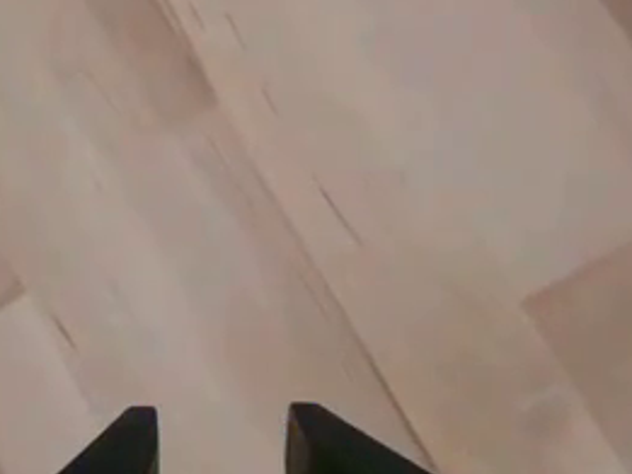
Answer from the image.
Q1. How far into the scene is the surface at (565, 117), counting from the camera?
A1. Somewhere near 0.255 m.

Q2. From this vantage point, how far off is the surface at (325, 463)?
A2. 0.086 m from the camera.

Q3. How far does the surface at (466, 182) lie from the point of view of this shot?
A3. 0.256 m, roughly.

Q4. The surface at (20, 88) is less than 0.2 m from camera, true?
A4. no

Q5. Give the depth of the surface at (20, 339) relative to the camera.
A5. Somewhere near 0.264 m.

